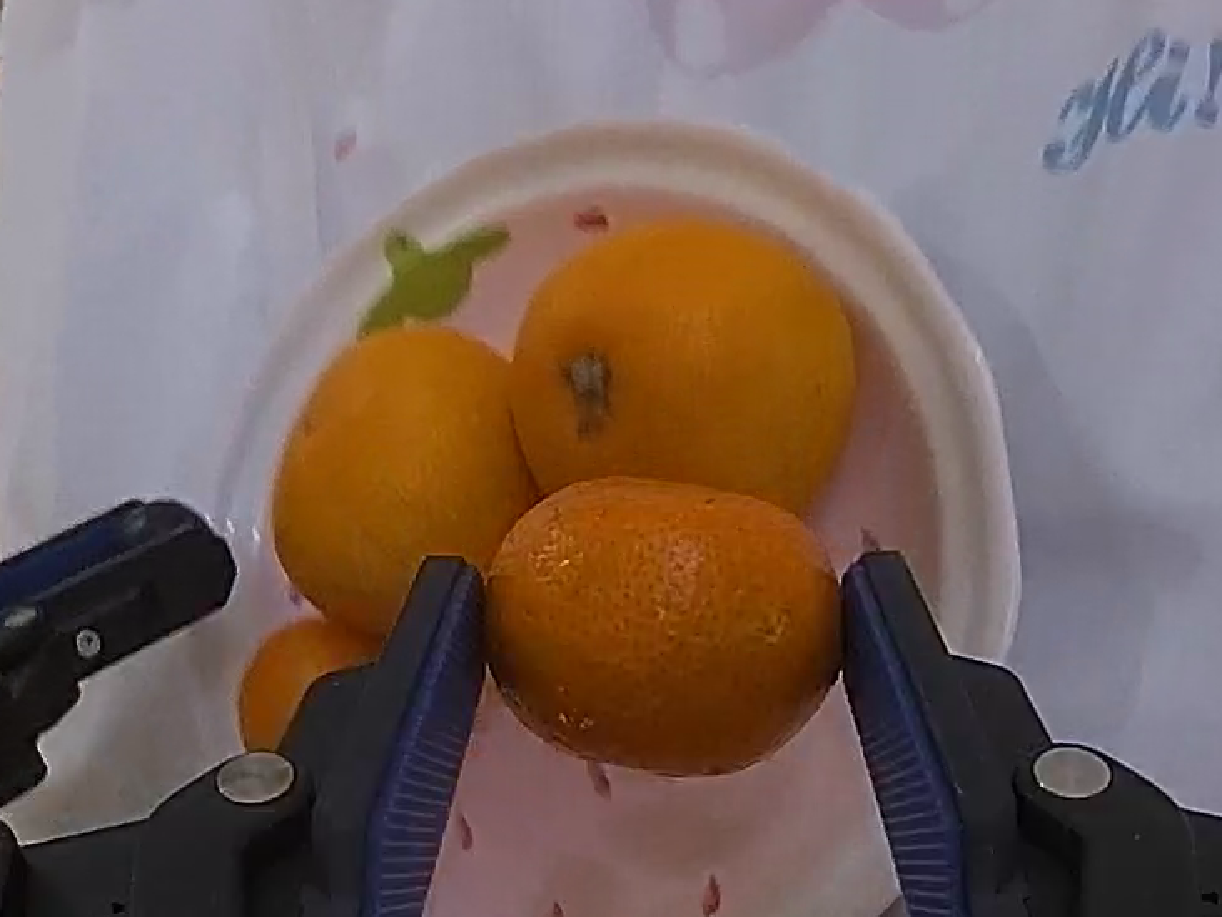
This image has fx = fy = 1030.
Question: Does the small mandarin at (663,623) measure less than 20 millimetres from side to side? Return a boolean.
Answer: false

